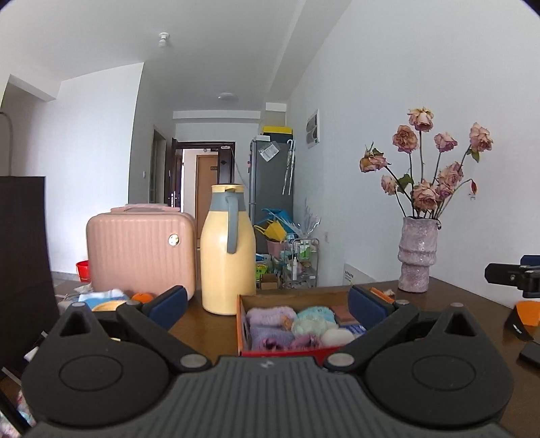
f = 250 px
Where in the image do you see a pink ribbed case, and how far from the camera (in m)? -> 139,254, 0.57 metres
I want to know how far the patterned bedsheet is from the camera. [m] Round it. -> not in the image
Give a pixel on a tall yellow flask, and its distance along the optical axis in m. -> 228,256, 0.56 metres
